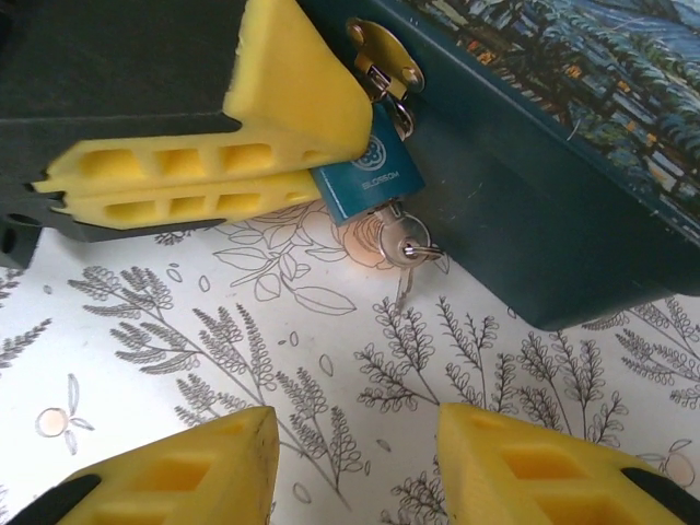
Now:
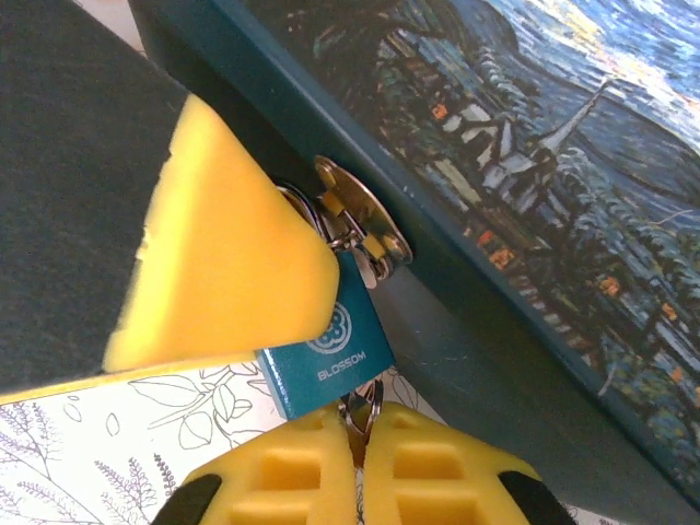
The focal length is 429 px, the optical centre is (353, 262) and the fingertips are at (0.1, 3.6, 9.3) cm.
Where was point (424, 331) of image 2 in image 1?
[448, 178]
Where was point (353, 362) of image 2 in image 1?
[390, 178]
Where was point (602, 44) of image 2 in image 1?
out of view
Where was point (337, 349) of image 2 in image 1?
[376, 168]
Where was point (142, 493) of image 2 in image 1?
[230, 332]
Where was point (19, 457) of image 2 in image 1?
[140, 306]
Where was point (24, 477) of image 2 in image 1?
[145, 320]
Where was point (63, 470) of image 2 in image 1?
[172, 315]
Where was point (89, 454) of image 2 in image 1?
[188, 304]
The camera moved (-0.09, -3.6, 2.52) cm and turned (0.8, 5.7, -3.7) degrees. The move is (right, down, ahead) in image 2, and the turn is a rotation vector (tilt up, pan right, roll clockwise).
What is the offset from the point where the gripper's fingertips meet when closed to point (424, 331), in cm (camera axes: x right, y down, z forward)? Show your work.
In image 1: (448, 178)
Lens distortion: small
Without the rotation = (448, 178) rotated by (-0.8, -5.7, 3.7) degrees = (409, 190)
Disparity in y = 190 - 331 = -141 px
Pixels from centre = 190 - 262 = -72 px
Depth = (focal length × move down - pixels from centre × move ahead) / disparity = (429 × (-3.6) - (-72) × 2.52) / (-141) = (-1544.4 - (-181.44)) / (-141) = -1362.96 / (-141) = 9.7 cm
Right of the camera = (x - centre x) × depth / focal length = (424 - 353) × 9.7 / 429 = 1.6 cm
Down from the camera = (y - centre y) × depth / focal length = (331 - 262) × 9.7 / 429 = 1.6 cm
From the fingertips = (right, down, depth) - fingertips = (1.6, 1.6, 9.7) - (0.1, 3.6, 9.3) = (1.5, -2.0, 0.4) cm
If I closed now, would that point be between the fingertips? maybe
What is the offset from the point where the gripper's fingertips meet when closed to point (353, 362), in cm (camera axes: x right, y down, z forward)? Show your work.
In image 1: (390, 178)
Lens distortion: small
Without the rotation = (390, 178) rotated by (-0.8, -5.7, 3.7) degrees = (352, 186)
Disparity in y = 186 - 362 = -176 px
Pixels from centre = 186 - 262 = -76 px
Depth = (focal length × move down - pixels from centre × move ahead) / disparity = (429 × (-3.6) - (-76) × 2.52) / (-176) = (-1544.4 - (-191.52)) / (-176) = -1352.88 / (-176) = 7.7 cm
Right of the camera = (x - centre x) × depth / focal length = (353 - 353) × 7.7 / 429 = 0.0 cm
Down from the camera = (y - centre y) × depth / focal length = (362 - 262) × 7.7 / 429 = 1.8 cm
From the fingertips = (right, down, depth) - fingertips = (0.0, 1.8, 7.7) - (0.1, 3.6, 9.3) = (-0.1, -1.8, -1.6) cm
If I closed now, would that point be between the fingertips? no
